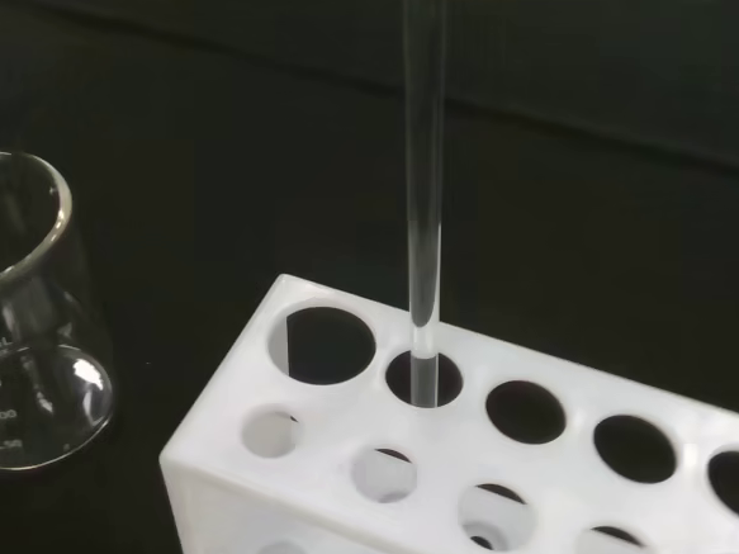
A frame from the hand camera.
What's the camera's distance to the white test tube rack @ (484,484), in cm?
Around 19.3 cm.
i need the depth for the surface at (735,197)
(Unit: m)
Around 0.407 m.
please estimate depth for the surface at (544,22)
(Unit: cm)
Around 52.6 cm.
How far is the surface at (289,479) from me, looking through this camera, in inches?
Around 7.4 in.
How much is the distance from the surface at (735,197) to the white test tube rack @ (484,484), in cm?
Around 28.3 cm.
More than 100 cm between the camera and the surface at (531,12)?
No.
